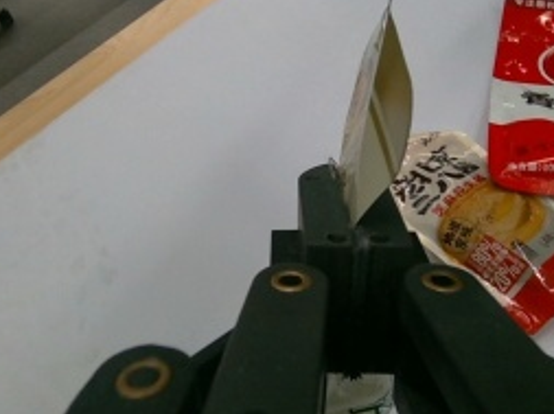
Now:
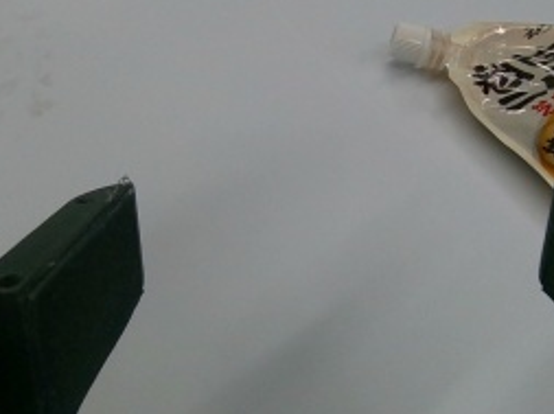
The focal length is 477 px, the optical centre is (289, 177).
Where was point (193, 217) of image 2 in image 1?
hidden
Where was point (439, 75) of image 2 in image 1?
hidden
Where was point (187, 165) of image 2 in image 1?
[225, 299]
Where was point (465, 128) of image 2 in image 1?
hidden
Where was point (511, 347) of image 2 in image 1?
hidden
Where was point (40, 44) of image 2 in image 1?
[87, 220]
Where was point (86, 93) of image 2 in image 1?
[137, 256]
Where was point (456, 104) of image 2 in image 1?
hidden
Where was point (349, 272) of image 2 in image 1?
hidden
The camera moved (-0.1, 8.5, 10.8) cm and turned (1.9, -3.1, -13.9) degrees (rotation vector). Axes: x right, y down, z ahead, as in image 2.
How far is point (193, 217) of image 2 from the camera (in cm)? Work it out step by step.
In image 1: hidden, so can't triangulate
Estimated depth ~ 18.8 cm
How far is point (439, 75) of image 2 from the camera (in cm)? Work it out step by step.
In image 1: hidden, so can't triangulate
Estimated depth ~ 23.6 cm
